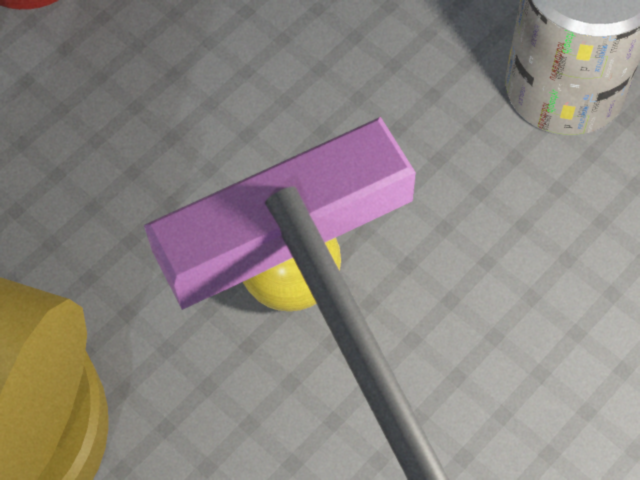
Distance of the spot at pixel <636, 246> from the lens?
a) 142.2 cm b) 73.0 cm
b
What's the z-distance of the spot at pixel <65, 417> from the camera?
a) 13.7 cm b) 29.5 cm c) 136.7 cm d) 63.5 cm
d
Please verify whether the lens is less than 30 cm from the spot at pixel <105, 356>.
a) Yes b) No
b
Range to the spot at pixel <327, 315>?
a) 11.8 cm b) 22.1 cm c) 41.2 cm d) 76.9 cm
c
